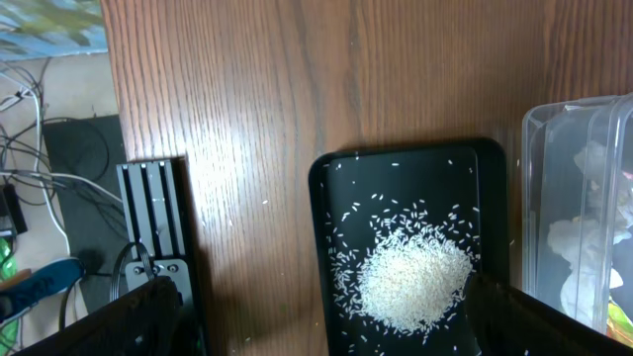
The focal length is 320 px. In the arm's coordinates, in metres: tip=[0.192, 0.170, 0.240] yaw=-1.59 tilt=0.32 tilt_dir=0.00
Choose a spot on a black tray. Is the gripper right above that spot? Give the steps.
Black tray: pixel (331, 188)
Going straight down, the gripper lands at: (319, 177)
Gap right in the picture ≈ 0.014 m
Gap up in the picture ≈ -0.012 m
Picture right, in the arm's axes = (cos(yaw), sin(yaw)) = (cos(-1.59), sin(-1.59)) = (-0.019, -1.000)
Picture up, in the arm's axes = (-sin(yaw), cos(yaw)) = (1.000, -0.019)
Move = gap right * picture right + gap up * picture up = 0.014 * (-0.019, -1.000) + (-0.012) * (1.000, -0.019) = (-0.012, -0.014) m
New position = tip + move = (0.192, 0.170) + (-0.012, -0.014) = (0.180, 0.156) m
Length of the move = sqrt((-0.012)^2 + (-0.014)^2) = 0.018 m
Lined up (within 0.02 m)? 0.018 < 0.02, so yes
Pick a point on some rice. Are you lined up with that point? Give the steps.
Rice: pixel (410, 282)
Going straight down, the gripper lands at: (319, 177)
Gap right in the picture ≈ 0.104 m
Gap up in the picture ≈ -0.118 m
Picture right, in the arm's axes = (cos(yaw), sin(yaw)) = (cos(-1.59), sin(-1.59)) = (-0.019, -1.000)
Picture up, in the arm's axes = (-sin(yaw), cos(yaw)) = (1.000, -0.019)
Move = gap right * picture right + gap up * picture up = 0.104 * (-0.019, -1.000) + (-0.118) * (1.000, -0.019) = (-0.120, -0.102) m
New position = tip + move = (0.192, 0.170) + (-0.120, -0.102) = (0.072, 0.068) m
Length of the move = sqrt((-0.120)^2 + (-0.102)^2) = 0.157 m
Lined up (within 0.02 m)? 0.157 >= 0.02, so no
